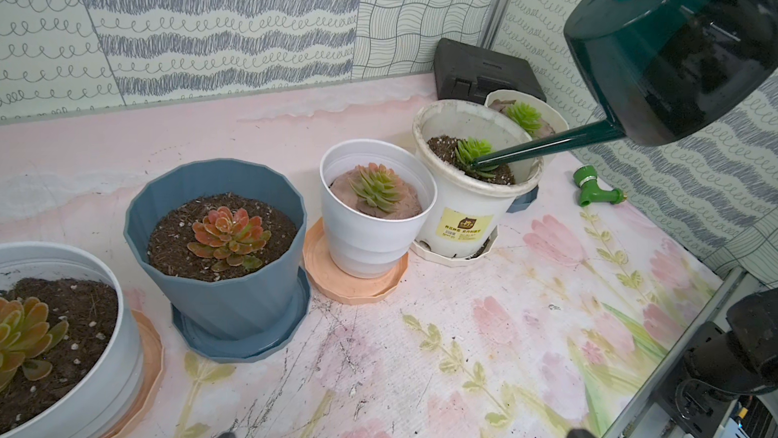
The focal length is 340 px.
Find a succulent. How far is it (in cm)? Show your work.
Location: (231, 236)
Opposite edges: (218, 271), (238, 209)
Size in pixels = √((238 − 218)² + (271 − 209)²) = 65 px
Actual size ≈ 5.6 cm
Depth = focal length × actual size ÷ size in pixels = 340 × 5.6 ÷ 65 = 29.3 cm
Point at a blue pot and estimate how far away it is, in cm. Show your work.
Location: (238, 307)
Opposite edges: (164, 293), (294, 187)
Size in pixels = √((294 − 164)² + (293 − 187)²) = 168 px
Actual size ≈ 13.5 cm
Depth = focal length × actual size ÷ size in pixels = 340 × 13.5 ÷ 168 = 27.3 cm
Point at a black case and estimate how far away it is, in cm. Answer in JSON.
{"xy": [471, 71], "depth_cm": 72.2}
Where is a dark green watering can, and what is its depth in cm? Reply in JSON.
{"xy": [678, 35], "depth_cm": 26.1}
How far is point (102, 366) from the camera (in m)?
0.21
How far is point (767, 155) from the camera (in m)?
0.56
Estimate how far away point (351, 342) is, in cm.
37.9
